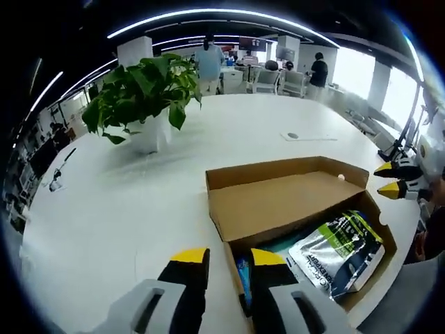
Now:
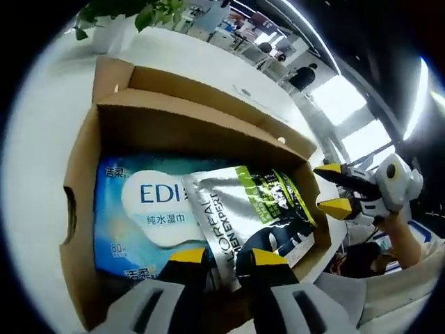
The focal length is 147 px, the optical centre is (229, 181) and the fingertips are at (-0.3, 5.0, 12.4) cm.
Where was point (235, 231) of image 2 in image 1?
[328, 272]
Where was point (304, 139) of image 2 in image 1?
[357, 169]
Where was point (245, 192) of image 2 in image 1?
[329, 243]
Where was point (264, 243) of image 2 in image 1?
[347, 272]
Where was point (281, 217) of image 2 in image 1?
[355, 248]
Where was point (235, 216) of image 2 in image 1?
[326, 262]
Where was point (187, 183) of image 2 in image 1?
[293, 254]
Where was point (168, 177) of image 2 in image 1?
[280, 255]
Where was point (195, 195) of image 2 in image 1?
[300, 259]
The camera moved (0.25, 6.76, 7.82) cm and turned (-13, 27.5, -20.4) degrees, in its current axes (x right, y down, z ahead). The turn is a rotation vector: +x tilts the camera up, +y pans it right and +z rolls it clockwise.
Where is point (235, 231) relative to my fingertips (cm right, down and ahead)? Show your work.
Match in image 1: (328, 272)
Lens distortion: too large to triangulate
Estimated depth ≈ 12.9 cm
Right of the camera ≈ 0.5 cm
Down from the camera ≈ 4.6 cm
Offset = (right, down, depth) - fingertips = (0.5, 4.6, 12.9) - (-0.3, 5.0, 12.4) = (0.8, -0.4, 0.5) cm
Between the fingers? yes
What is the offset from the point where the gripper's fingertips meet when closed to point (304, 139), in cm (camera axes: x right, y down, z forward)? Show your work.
Match in image 1: (357, 169)
Lens distortion: too large to triangulate
Estimated depth ≈ 24.7 cm
Right of the camera ≈ 14.5 cm
Down from the camera ≈ -8.1 cm
Offset = (right, down, depth) - fingertips = (14.5, -8.1, 24.7) - (-0.3, 5.0, 12.4) = (14.8, -13.1, 12.3) cm
Between the fingers? no
